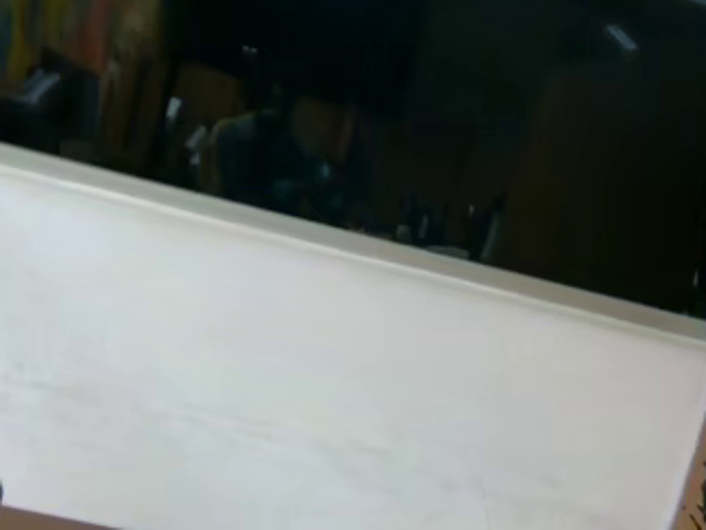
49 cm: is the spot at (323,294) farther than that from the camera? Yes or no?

yes

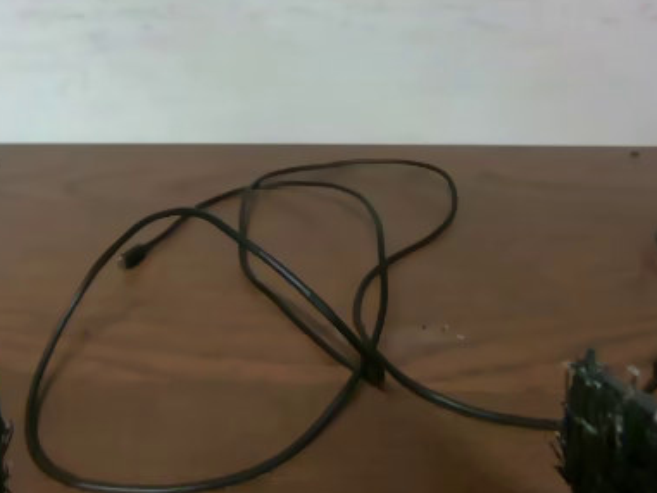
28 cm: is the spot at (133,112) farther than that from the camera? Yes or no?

yes

